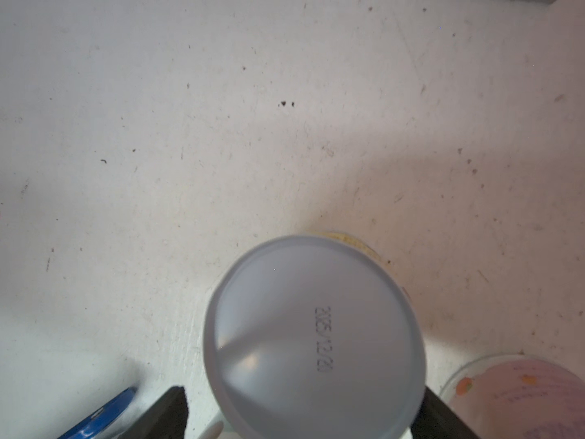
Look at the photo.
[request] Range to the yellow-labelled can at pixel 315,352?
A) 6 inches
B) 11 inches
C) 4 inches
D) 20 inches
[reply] C) 4 inches
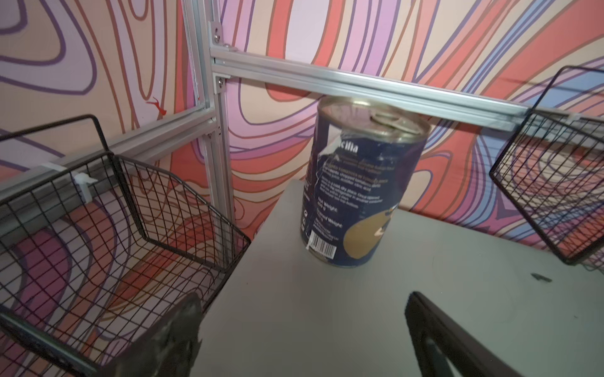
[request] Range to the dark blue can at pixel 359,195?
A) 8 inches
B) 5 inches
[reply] B) 5 inches
